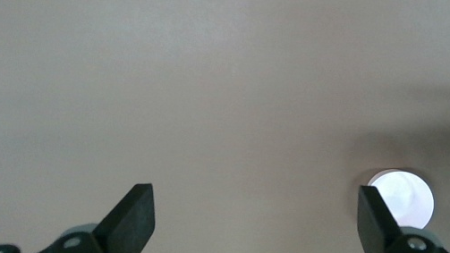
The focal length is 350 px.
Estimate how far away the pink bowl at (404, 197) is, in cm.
61.8
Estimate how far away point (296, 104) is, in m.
0.636
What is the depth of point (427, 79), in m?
0.621
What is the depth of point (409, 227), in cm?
62.9
